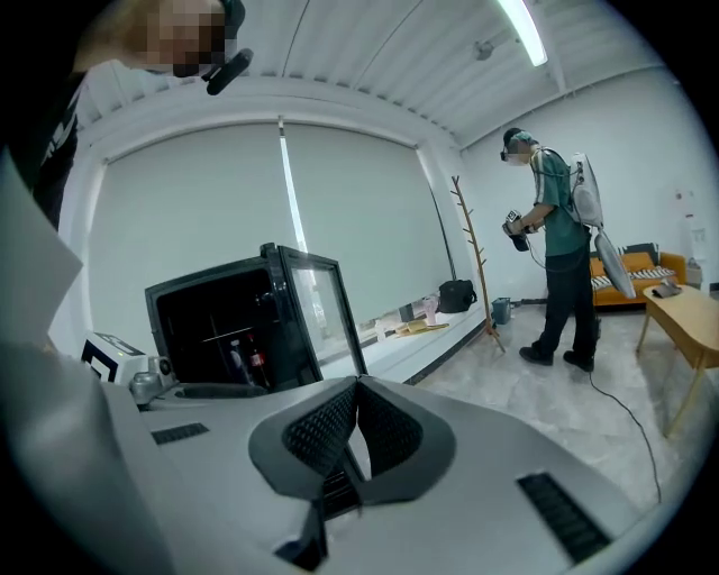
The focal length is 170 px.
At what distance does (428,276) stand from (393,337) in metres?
0.764

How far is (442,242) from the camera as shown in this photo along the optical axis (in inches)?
74.84

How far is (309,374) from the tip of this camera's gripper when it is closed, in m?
0.320

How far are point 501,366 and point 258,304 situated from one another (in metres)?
1.661

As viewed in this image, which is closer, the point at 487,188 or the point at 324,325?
the point at 324,325

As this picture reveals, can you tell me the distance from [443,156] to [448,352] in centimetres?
245.8

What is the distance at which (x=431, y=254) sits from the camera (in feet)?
5.842

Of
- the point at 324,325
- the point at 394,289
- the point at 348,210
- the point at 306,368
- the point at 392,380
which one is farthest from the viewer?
the point at 394,289

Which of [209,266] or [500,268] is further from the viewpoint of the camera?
[500,268]

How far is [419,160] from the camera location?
187.6 centimetres

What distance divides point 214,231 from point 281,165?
2.355ft

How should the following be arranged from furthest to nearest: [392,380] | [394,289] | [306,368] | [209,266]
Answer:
[394,289] > [392,380] > [209,266] > [306,368]

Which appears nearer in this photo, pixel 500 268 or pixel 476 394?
pixel 476 394

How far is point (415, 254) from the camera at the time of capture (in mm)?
1648

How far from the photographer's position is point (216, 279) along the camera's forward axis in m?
0.338

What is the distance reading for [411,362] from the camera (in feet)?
4.081

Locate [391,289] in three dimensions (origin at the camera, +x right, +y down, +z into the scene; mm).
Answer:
(276, -11, 1472)

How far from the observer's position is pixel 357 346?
2.389 ft

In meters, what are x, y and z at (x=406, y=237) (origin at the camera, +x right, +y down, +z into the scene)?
(0.455, -0.524, 1.604)

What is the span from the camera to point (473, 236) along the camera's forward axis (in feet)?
4.538

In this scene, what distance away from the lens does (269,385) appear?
0.597 metres

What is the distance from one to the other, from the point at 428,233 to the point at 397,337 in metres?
1.207

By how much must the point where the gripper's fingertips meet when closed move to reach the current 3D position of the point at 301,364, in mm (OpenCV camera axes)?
(-129, 119, 258)

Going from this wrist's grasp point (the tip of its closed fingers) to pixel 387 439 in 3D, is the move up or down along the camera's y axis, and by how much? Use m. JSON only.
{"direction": "down", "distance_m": 0.027}

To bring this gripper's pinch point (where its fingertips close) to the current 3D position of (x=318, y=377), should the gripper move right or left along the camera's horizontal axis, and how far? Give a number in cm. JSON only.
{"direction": "left", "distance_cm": 9.3}

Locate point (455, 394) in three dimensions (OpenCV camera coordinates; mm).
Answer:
(676, 740, 997)

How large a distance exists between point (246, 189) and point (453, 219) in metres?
2.122
